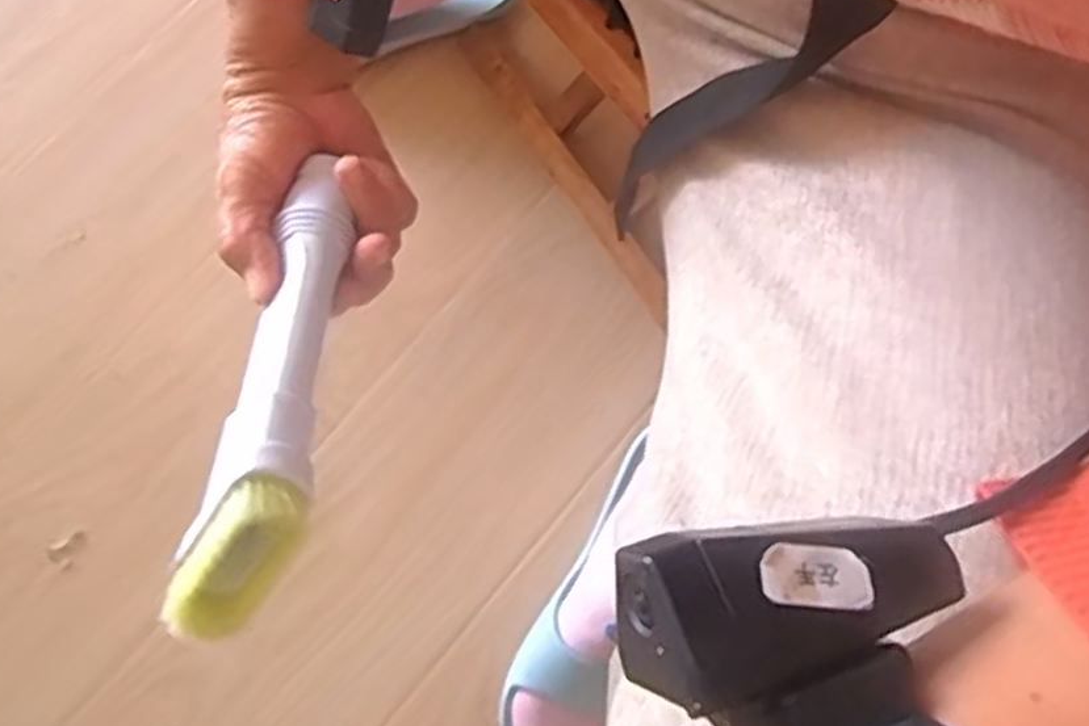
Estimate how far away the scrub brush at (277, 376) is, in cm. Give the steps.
Edge pixels: (333, 156), (185, 639)
Real size across the view: about 20.6 cm
Size in the image = sqrt((333 - 185)^2 + (639 - 156)^2) = 505 px
Focal length: about 930 px
Depth = focal length * real size / size in the image = 930 * 20.6 / 505 = 37.9 cm
